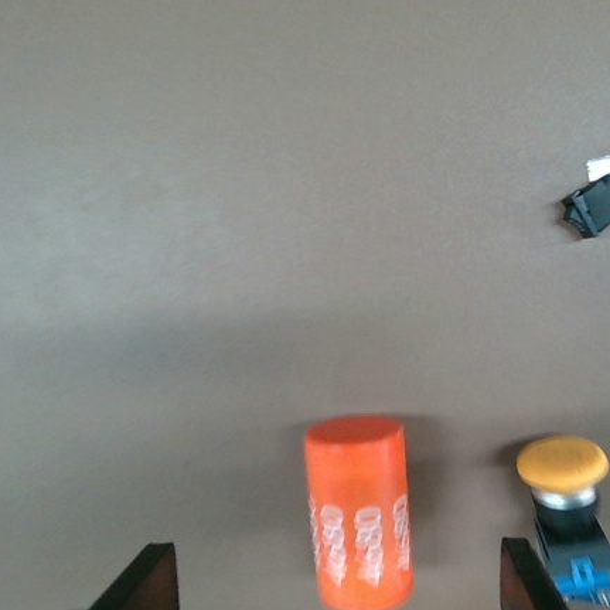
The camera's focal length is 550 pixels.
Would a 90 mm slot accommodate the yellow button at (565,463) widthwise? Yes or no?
yes
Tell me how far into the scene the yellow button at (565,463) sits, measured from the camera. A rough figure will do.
It's roughly 24 cm from the lens.
